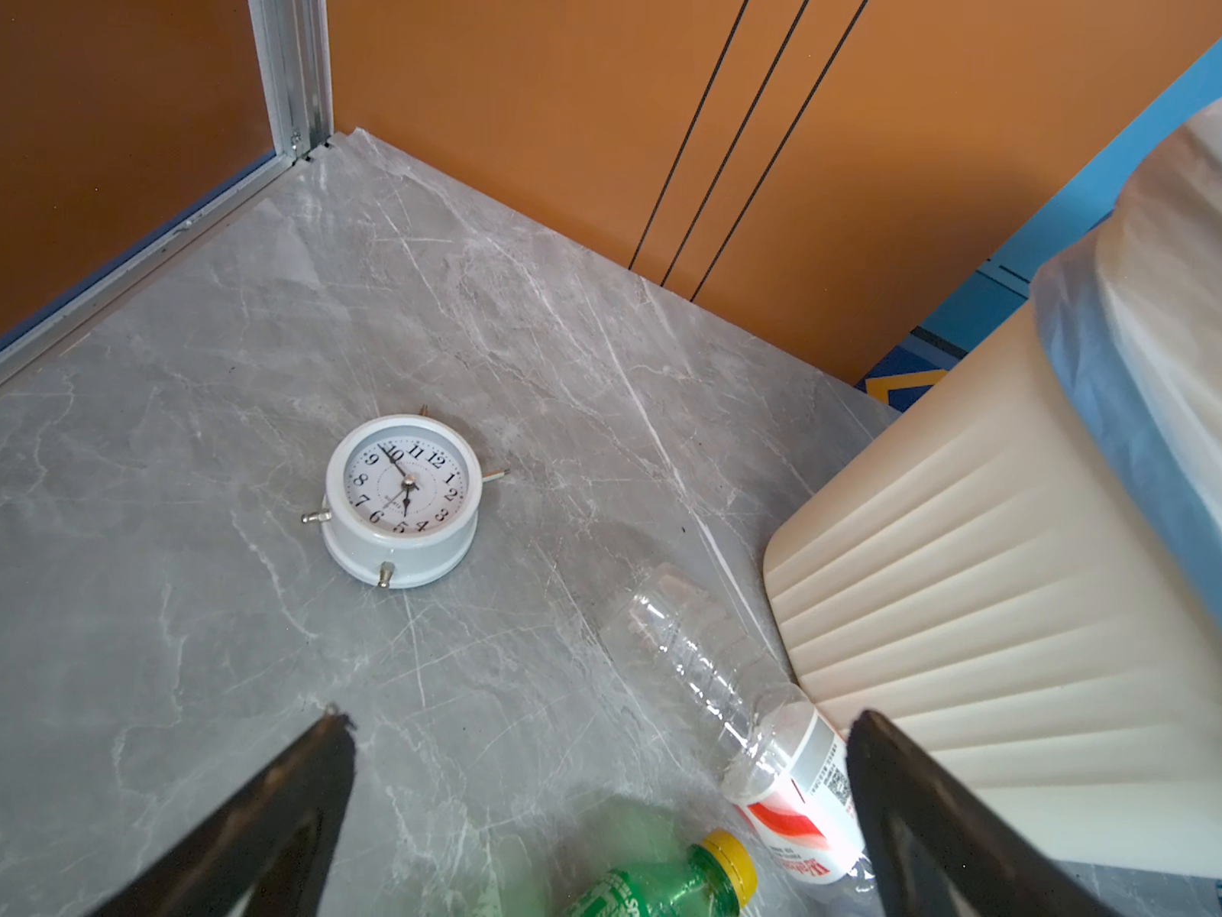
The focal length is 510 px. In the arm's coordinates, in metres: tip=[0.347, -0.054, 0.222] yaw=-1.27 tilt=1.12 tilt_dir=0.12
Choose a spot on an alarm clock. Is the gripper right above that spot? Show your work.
Alarm clock: pixel (401, 502)
Where the gripper would land: (451, 809)
Gap right in the picture: about -0.053 m
Gap up in the picture: about 0.130 m
Picture right, in the arm's axes = (cos(yaw), sin(yaw)) = (cos(-1.27), sin(-1.27)) = (0.296, -0.955)
Picture up, in the arm's axes = (-sin(yaw), cos(yaw)) = (0.955, 0.296)
Move = gap right * picture right + gap up * picture up = -0.053 * (0.296, -0.955) + 0.130 * (0.955, 0.296) = (0.108, 0.089) m
New position = tip + move = (0.347, -0.054) + (0.108, 0.089) = (0.455, 0.035) m
Length of the move = sqrt(0.108^2 + 0.089^2) = 0.140 m
Lined up (within 0.02 m)? 0.140 >= 0.02, so no
